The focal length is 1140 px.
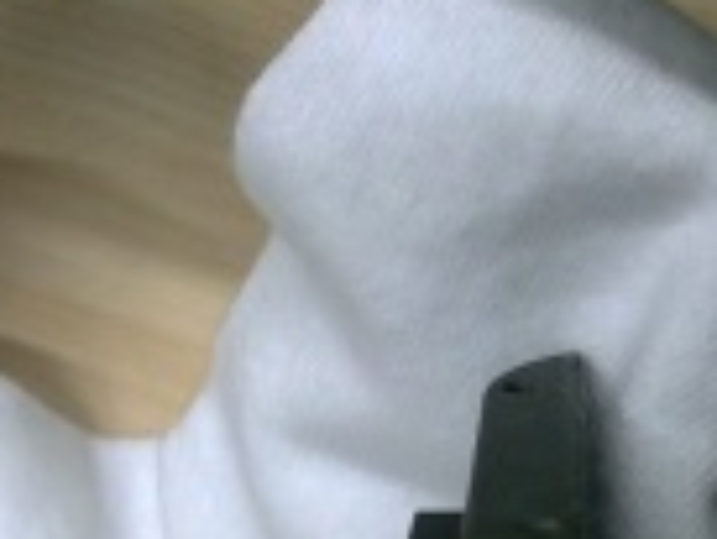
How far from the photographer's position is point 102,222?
0.17 m

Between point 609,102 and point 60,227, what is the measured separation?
99 mm

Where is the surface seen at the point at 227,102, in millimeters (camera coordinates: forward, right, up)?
(169, -17, 23)

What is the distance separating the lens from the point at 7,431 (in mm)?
145

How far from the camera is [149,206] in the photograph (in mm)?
168

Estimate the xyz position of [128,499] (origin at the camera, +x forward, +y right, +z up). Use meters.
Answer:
(0.141, -0.027, -0.028)

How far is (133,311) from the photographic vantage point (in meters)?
0.16

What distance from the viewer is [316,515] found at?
11.2 cm

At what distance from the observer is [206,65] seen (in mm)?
172

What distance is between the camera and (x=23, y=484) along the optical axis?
0.463ft

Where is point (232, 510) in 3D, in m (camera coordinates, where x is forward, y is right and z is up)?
(0.128, -0.013, -0.027)

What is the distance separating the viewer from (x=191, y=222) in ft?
0.54

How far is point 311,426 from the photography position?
4.51 inches
